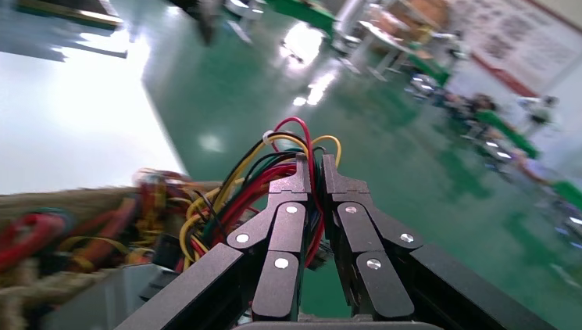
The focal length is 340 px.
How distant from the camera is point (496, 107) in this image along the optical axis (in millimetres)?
4857

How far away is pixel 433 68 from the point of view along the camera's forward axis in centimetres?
505.8

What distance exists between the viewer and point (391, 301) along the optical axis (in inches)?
3.00

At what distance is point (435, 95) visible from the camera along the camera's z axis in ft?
16.70

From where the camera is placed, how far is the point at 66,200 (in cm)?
37.6
